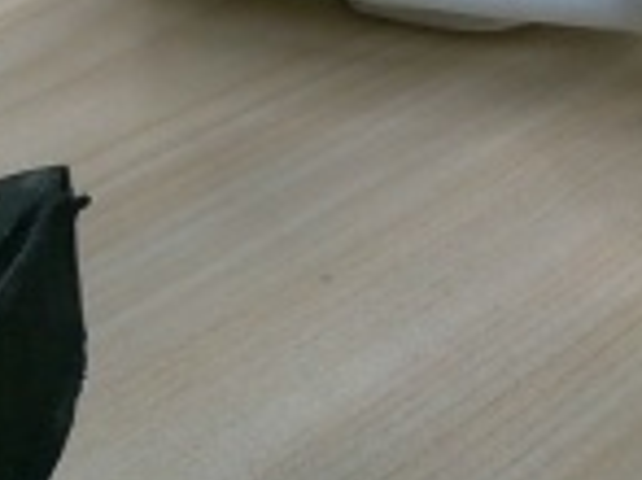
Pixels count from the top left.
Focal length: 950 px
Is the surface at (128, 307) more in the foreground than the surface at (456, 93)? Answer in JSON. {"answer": true}
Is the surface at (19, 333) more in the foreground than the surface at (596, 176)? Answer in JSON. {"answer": true}
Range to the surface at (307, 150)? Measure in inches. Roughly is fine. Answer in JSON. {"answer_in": 7}
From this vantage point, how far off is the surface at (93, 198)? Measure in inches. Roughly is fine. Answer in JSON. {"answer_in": 7}
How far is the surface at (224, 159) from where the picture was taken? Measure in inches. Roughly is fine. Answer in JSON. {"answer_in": 7}
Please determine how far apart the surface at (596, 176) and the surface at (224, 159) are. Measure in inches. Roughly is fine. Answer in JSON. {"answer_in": 3}
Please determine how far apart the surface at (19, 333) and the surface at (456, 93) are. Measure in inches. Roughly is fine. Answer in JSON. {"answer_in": 5}
